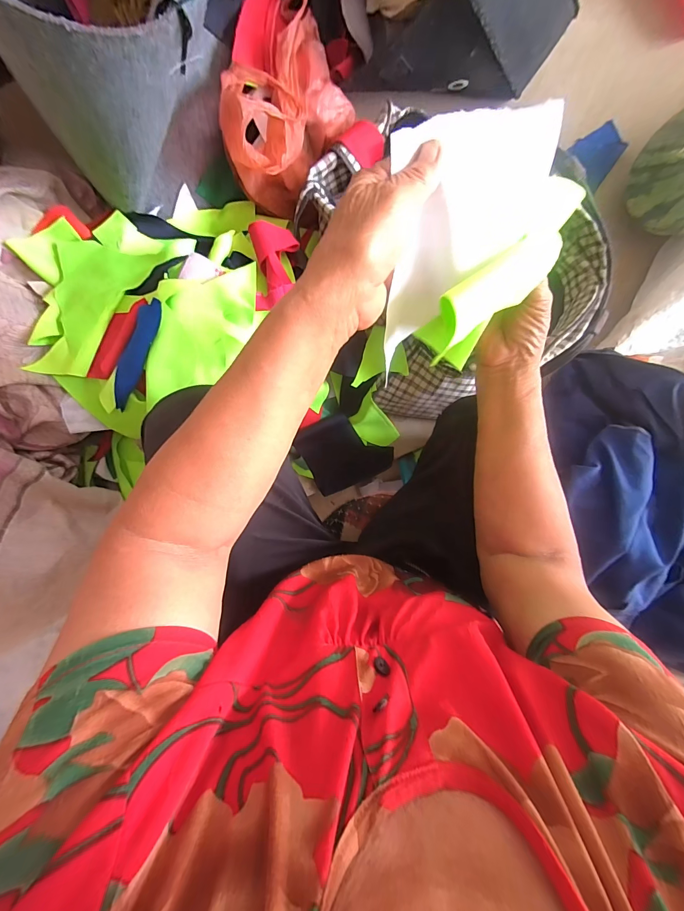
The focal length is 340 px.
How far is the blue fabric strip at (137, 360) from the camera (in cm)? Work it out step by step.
Edge pixels: (154, 298), (116, 408)
Actual span ≈ 15.3 cm
Span in the image = √((154 - 116)² + (408 - 298)²) = 116 px
Distance from the camera = focal length × actual span / span in the image = 340 × 15.3 / 116 = 44.8 cm
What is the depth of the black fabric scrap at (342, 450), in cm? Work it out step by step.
Edge pixels: (321, 494), (391, 446)
Actual span ≈ 17.3 cm
Span in the image = √((391 - 321)² + (494 - 446)²) = 85 px
Distance from the camera = focal length × actual span / span in the image = 340 × 17.3 / 85 = 69.2 cm
